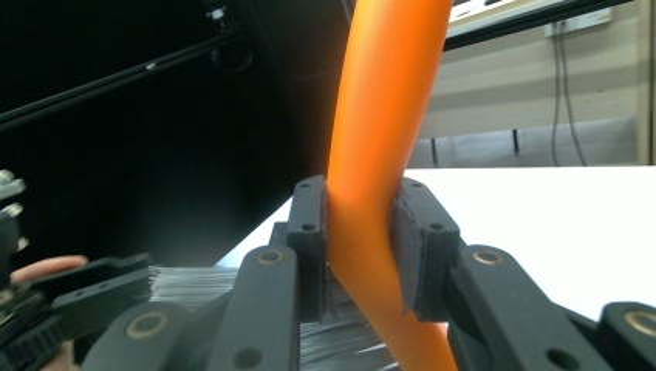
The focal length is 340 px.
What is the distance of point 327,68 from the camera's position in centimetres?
135.1

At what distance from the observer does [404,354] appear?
0.307ft

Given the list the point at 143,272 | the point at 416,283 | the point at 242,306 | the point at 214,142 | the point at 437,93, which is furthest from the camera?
the point at 437,93

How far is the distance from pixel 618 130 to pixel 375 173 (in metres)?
1.51

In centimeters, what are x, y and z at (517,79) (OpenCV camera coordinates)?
(71.1, -39.4, 125.1)

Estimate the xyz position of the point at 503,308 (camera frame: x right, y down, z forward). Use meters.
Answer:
(0.028, 0.020, 0.054)

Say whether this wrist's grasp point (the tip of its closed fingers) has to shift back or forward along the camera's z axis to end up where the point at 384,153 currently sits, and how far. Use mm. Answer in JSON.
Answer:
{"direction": "back", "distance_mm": 32}

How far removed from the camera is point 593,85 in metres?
1.15

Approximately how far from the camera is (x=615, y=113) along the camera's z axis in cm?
115.3

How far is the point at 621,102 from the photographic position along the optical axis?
113.0cm

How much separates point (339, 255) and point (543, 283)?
258 mm

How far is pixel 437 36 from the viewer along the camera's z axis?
7.7 cm

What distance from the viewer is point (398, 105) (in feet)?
0.26

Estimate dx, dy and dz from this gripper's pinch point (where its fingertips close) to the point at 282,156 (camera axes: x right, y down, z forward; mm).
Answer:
(-213, -133, 1413)

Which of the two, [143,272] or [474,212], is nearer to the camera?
[143,272]

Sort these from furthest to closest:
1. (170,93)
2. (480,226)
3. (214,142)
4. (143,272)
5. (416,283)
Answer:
(214,142) > (170,93) > (480,226) > (143,272) > (416,283)

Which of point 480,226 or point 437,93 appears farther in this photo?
point 437,93

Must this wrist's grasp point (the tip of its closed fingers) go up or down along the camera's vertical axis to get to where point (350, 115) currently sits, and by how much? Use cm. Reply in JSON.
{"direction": "up", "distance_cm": 2.3}

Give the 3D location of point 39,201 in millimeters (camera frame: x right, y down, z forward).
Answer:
(-780, 46, 902)

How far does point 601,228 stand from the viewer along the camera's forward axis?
0.29 metres

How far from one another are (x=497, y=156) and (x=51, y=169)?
1.63m

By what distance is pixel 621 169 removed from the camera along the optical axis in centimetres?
37.7

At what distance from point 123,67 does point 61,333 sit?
116.1 centimetres

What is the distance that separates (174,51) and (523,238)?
1.27m

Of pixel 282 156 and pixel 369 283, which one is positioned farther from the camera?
pixel 282 156

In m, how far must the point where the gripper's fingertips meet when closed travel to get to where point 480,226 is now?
0.29

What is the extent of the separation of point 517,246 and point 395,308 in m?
0.28
